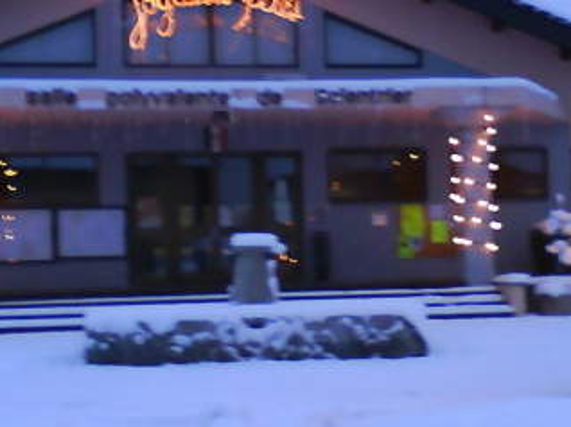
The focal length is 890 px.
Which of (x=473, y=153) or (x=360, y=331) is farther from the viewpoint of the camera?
(x=473, y=153)

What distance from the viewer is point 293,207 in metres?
16.3

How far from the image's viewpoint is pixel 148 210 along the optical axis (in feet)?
53.0

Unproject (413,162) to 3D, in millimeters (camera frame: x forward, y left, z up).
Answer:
(16254, -2354, 938)

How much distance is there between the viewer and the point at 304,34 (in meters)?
15.7

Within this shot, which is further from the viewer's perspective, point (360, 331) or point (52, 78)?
point (52, 78)

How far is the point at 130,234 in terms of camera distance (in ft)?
52.6

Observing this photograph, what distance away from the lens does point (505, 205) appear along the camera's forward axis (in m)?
16.2

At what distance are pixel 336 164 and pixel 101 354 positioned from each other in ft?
22.4

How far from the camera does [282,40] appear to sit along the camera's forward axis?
51.7 ft

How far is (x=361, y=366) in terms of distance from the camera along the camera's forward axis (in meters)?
10.2

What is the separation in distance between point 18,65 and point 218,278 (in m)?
4.96

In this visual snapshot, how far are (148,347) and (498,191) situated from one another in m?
8.06

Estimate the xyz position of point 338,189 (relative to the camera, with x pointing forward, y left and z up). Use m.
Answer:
(16.24, -0.97, 0.44)

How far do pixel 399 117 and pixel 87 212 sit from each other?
5.74m

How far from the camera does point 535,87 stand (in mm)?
14844

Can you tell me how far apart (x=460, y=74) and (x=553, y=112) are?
1.84 meters

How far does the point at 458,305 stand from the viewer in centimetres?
1418

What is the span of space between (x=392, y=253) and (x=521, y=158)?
118 inches

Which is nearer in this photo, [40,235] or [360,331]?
[360,331]

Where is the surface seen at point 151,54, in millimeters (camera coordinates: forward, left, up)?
(15491, 2278, 2721)
